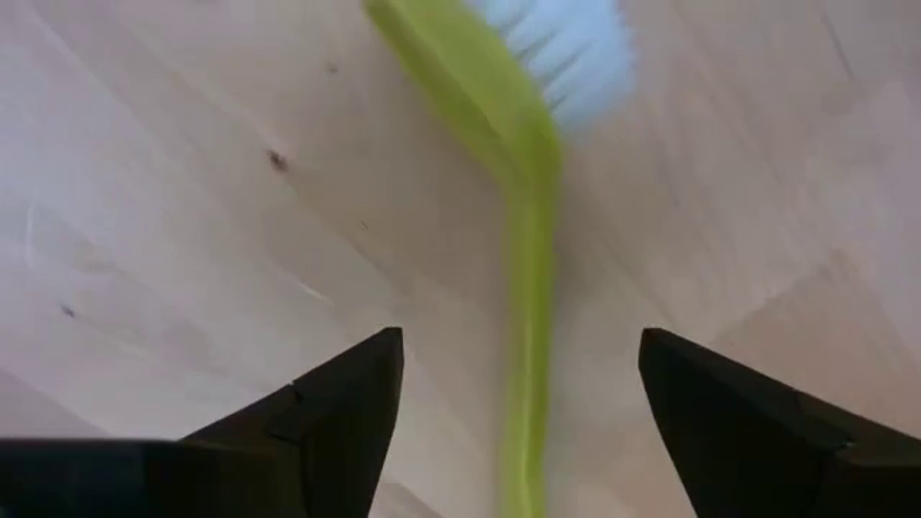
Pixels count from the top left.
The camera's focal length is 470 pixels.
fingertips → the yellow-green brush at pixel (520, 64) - 6.5 cm
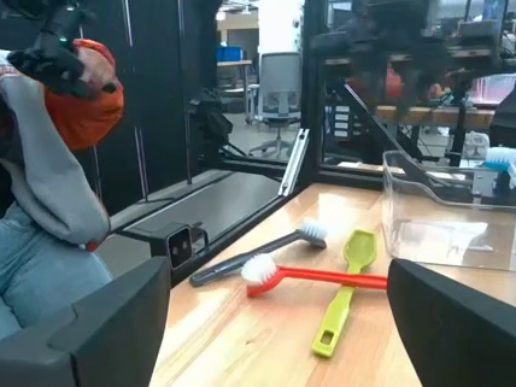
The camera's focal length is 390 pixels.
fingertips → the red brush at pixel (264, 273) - 32.7 cm
